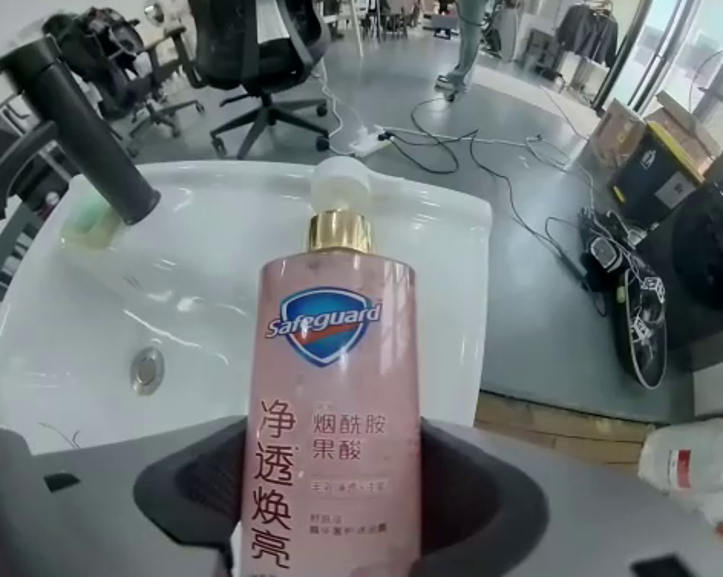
- How far apart, point to point, are pixel (509, 173) and pixel (431, 118)? (Unit: centimeters)
- about 59.3 cm
- How far apart, point to point, are pixel (509, 418) and pixel (152, 371)? (Unit: centimeters)
- about 90.3 cm
- How far apart, point to point, are pixel (400, 153) and pixel (258, 118)? (Unit: centimeters)
- about 71.1 cm
- Distance from camera: which is greater, pixel (509, 173) or pixel (317, 97)?
- pixel (317, 97)
- I'm trying to tell which is farther from the camera, pixel (509, 418) or pixel (400, 153).
- pixel (400, 153)
- What's the range from the camera to pixel (431, 118)? (Unit: centimeters)
- about 127.4 cm
- Estimate the distance from the camera to pixel (258, 118). (Unit: centimeters)
- about 93.9 cm
